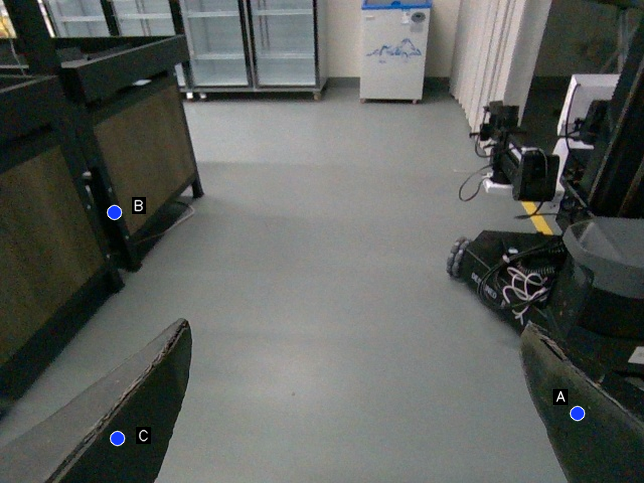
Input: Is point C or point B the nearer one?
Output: Closer: point C
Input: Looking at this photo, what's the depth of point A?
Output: 8.0 centimeters.
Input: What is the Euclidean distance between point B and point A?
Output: It comes to 147.2 centimeters.
